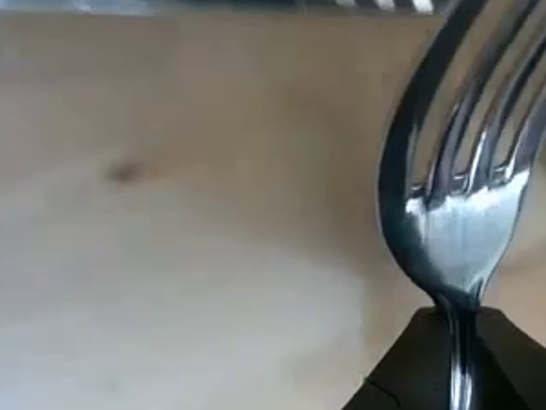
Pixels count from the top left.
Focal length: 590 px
> Quick one: depth of the point at <82, 407>? Tell me briefly.
It's 11.2 cm away.
> The point at <270, 19> and the point at <273, 378>: which is further from the camera? Tell me briefly.
The point at <273, 378>, it's more distant.
> need distance the point at <82, 407> to the point at <303, 51>
Tell me briefly.
Roughly 7.4 cm in a straight line.
